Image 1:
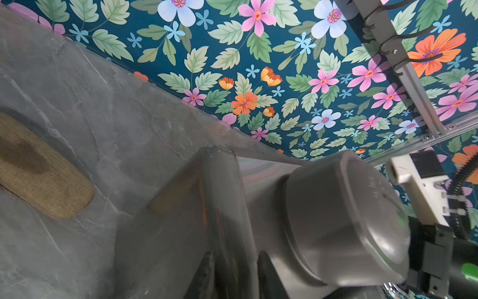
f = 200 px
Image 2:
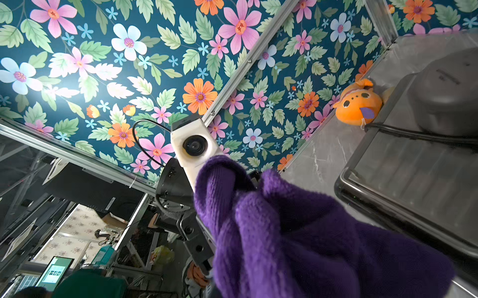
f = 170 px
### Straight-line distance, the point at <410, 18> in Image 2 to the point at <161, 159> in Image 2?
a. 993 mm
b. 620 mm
a

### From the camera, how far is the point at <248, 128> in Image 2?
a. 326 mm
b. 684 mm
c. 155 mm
b

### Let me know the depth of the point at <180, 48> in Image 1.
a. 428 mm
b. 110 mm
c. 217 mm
a

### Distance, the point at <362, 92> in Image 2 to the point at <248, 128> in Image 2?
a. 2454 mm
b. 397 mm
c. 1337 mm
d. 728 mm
b

